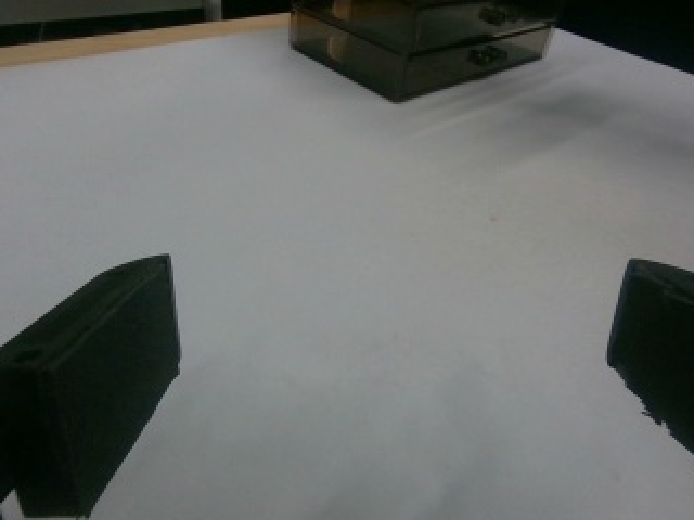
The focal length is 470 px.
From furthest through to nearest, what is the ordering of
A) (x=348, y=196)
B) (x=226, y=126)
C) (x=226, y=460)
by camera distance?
(x=226, y=126) > (x=348, y=196) > (x=226, y=460)

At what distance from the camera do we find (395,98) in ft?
1.171

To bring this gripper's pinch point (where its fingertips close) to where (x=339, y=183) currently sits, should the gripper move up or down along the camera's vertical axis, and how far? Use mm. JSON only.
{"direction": "up", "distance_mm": 51}

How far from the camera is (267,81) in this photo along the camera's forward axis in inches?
14.31

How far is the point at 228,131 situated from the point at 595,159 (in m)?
0.253

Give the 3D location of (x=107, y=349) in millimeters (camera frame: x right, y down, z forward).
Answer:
(-35, 13, 68)

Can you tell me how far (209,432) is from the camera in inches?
6.01

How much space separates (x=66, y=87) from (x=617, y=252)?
1.179 feet

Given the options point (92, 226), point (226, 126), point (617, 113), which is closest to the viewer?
point (92, 226)

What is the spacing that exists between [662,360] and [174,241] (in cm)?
19.5

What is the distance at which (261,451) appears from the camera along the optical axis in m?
0.150

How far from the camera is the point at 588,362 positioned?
0.193m

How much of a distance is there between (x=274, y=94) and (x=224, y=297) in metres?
0.205

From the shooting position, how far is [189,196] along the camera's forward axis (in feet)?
0.803

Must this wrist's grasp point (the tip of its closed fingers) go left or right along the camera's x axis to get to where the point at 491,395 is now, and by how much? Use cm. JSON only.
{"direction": "right", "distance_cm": 4.4}

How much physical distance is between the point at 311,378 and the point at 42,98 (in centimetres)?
26.9

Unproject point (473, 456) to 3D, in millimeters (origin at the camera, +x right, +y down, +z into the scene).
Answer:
(42, 66, 157)

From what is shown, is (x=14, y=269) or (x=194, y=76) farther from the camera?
(x=194, y=76)

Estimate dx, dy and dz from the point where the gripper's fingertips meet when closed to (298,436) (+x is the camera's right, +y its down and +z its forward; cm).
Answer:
(-2.6, 5.1, 4.2)

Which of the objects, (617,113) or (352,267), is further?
(617,113)

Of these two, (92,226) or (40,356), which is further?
(92,226)

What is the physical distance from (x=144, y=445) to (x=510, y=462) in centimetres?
11.9

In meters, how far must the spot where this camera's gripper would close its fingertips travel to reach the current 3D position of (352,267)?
0.105

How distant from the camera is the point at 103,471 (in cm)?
6.7

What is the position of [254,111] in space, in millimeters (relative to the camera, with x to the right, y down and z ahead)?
(-63, -102, 323)

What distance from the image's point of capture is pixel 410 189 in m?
0.273

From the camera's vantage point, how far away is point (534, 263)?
237 mm
